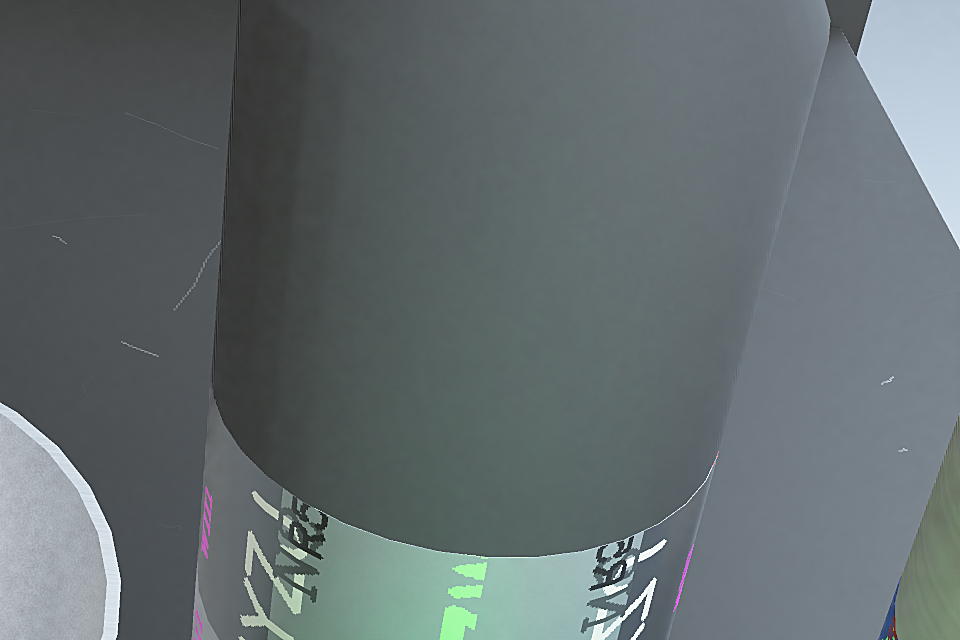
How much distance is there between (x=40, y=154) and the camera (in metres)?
0.664

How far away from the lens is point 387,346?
0.873 feet

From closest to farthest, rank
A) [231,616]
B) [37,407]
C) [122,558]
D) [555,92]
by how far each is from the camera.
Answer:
1. [555,92]
2. [231,616]
3. [122,558]
4. [37,407]

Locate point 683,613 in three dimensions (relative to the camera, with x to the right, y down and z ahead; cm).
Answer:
(5.6, 8.1, 51.1)

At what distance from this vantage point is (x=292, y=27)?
25.3 centimetres

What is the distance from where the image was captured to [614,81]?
242 millimetres

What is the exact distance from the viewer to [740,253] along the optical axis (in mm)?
272

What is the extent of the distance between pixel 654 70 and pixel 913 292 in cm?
44.8

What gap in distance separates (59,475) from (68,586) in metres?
0.027

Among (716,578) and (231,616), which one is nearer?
(231,616)

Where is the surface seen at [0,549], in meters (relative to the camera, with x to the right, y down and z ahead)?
(-0.116, 0.055, 0.449)

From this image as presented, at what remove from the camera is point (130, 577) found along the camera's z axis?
49.3cm

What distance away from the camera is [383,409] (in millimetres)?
272

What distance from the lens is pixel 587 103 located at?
0.241 m

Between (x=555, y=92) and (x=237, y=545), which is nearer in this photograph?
(x=555, y=92)

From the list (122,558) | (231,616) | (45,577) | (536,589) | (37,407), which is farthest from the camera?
(37,407)

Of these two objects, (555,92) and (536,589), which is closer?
(555,92)

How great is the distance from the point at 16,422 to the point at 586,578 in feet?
0.666

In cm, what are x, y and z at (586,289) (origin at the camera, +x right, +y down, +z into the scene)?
(1.5, -0.4, 25.8)

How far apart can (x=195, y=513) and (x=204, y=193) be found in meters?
0.173

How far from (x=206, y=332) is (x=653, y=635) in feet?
0.978

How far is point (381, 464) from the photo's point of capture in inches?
10.92

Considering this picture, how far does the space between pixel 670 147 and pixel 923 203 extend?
0.501 meters
